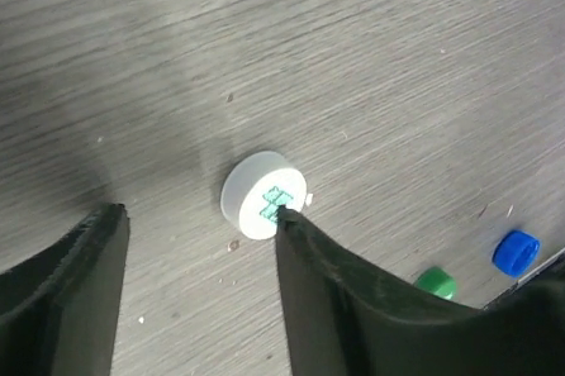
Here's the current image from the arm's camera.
How far away from the viewer does the blue cap at column 516, row 253 sit?
12.7 inches
In the real world, how wide is the blue cap at column 516, row 253?
1.0 inches
Find the depth of the small round white plastic cap at column 265, row 184.
6.6 inches
